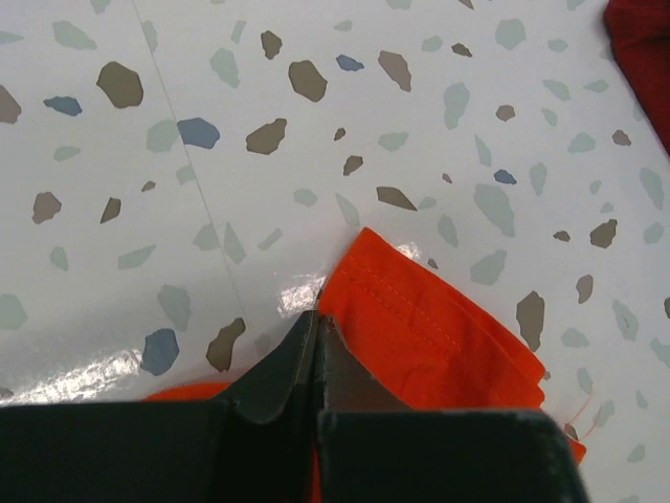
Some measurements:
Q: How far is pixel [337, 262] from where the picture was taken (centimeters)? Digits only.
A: 15.9
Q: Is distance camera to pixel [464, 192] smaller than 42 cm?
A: Yes
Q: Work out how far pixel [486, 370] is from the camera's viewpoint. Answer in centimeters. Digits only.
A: 16.0
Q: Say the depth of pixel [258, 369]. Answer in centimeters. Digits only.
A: 9.3
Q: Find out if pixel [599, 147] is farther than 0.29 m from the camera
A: No
